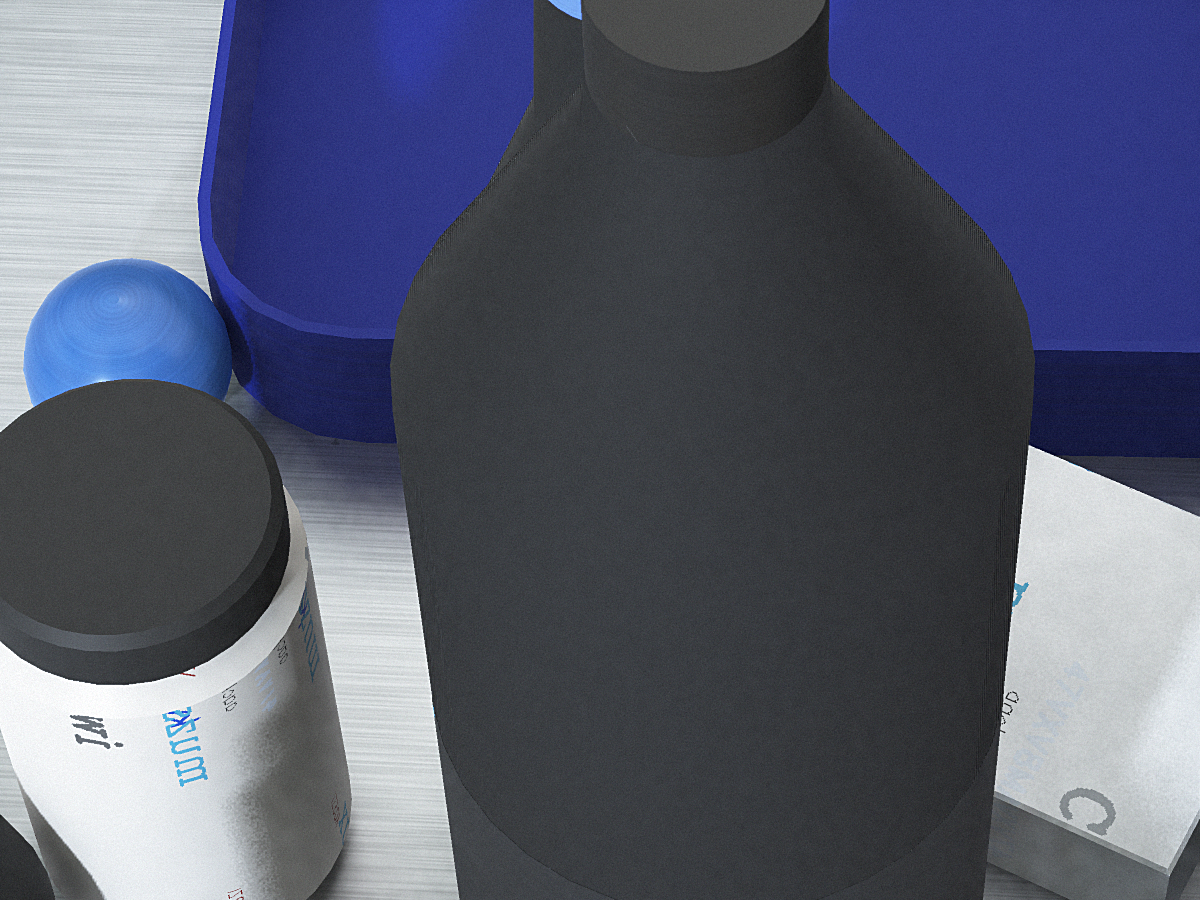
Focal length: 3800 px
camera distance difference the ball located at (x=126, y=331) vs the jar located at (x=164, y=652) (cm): 12.1
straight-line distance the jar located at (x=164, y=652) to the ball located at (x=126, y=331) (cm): 13.6
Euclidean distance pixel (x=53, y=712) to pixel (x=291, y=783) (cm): 5.6
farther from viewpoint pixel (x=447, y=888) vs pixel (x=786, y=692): pixel (x=447, y=888)
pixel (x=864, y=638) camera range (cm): 50.3
